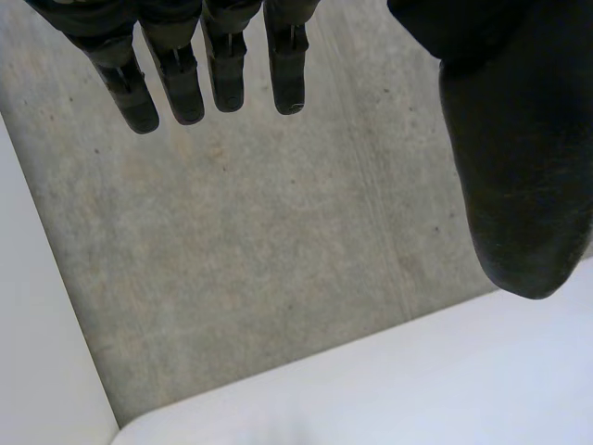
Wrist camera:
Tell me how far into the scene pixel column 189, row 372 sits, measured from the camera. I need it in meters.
I'd estimate 0.661 meters.
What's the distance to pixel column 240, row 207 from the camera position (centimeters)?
The camera is 65.2 centimeters from pixel column 240, row 207.
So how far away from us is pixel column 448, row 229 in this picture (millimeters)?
Around 692 millimeters.
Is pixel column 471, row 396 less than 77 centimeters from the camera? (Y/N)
Y
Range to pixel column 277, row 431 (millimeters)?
About 504 millimeters.
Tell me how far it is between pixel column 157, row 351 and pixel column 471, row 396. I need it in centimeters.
Around 51.5 centimeters.
